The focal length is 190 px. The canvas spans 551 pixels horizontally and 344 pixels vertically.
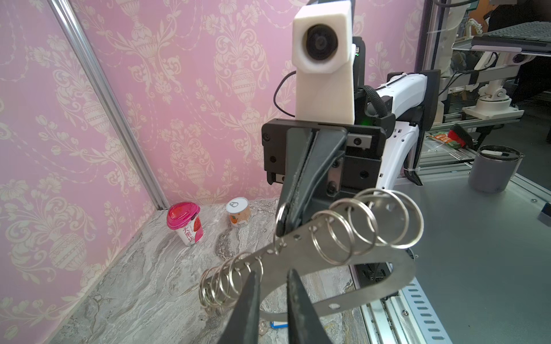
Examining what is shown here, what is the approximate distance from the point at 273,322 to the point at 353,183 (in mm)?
370

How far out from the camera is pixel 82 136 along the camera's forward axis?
588 mm

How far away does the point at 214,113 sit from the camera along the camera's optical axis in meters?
0.678

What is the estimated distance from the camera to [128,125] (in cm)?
71.5

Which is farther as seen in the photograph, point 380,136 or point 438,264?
point 438,264

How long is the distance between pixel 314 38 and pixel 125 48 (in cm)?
74.2

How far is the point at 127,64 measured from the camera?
623 mm

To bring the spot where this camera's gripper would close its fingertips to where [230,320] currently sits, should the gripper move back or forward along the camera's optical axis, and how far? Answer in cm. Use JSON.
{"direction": "back", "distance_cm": 2.9}

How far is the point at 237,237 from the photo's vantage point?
1.990ft

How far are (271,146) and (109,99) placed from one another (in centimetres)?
76.1

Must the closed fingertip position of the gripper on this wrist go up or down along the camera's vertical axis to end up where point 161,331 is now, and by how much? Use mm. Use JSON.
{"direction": "down", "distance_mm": 281}

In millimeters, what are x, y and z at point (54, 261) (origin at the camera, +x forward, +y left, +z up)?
(495, 561, -222)

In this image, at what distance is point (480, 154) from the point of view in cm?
56.1

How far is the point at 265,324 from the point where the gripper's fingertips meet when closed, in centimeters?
39.2

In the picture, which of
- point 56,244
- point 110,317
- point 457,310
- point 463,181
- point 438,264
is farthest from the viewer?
point 463,181

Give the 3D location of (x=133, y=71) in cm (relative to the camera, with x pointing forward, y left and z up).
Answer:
(63.3, 45.7, 29.8)

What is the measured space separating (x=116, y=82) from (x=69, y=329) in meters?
0.663

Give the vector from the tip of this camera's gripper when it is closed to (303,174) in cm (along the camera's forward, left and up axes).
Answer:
(2.6, -1.9, 4.7)

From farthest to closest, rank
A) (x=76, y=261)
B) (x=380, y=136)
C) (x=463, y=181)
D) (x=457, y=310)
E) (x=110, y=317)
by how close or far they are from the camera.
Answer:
1. (x=463, y=181)
2. (x=76, y=261)
3. (x=110, y=317)
4. (x=457, y=310)
5. (x=380, y=136)

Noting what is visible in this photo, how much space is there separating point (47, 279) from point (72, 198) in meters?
0.192

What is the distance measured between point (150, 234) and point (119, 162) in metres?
0.269

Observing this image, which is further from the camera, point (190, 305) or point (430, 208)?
point (430, 208)

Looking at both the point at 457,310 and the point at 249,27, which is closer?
the point at 457,310

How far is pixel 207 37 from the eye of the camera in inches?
22.59

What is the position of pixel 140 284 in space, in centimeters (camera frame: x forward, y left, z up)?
(52.7, 36.3, -29.7)

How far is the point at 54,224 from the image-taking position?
0.502m

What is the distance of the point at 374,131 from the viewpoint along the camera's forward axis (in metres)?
0.153
